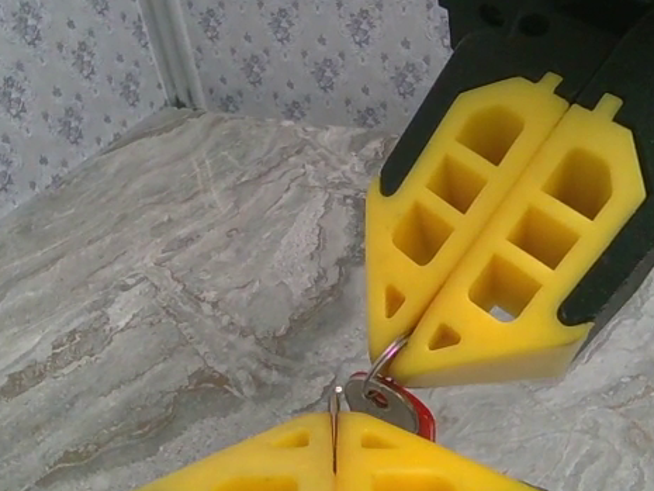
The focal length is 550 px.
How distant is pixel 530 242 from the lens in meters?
0.11

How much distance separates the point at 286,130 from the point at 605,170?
62.8 cm

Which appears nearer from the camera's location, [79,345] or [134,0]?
[79,345]

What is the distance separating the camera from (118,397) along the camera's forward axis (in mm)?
396

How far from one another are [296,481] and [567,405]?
329mm

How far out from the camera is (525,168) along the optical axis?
0.337 ft

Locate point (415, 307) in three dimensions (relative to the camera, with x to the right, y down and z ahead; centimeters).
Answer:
(1.7, 1.2, 10.9)

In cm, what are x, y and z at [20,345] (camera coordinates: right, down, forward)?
(-25.1, 8.2, 44.8)

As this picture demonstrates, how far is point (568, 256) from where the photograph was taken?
0.10 m

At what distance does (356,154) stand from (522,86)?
532 millimetres

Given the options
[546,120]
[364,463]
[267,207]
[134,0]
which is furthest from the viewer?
[134,0]

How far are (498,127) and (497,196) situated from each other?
0.64 inches

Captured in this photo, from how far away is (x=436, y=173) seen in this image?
4.38 inches

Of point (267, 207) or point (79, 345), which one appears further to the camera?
point (267, 207)

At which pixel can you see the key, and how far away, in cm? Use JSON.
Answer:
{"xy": [409, 412], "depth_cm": 11.7}

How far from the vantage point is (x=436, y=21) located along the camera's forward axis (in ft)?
2.13

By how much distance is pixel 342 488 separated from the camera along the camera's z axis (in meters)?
0.07

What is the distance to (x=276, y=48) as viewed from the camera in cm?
76.4
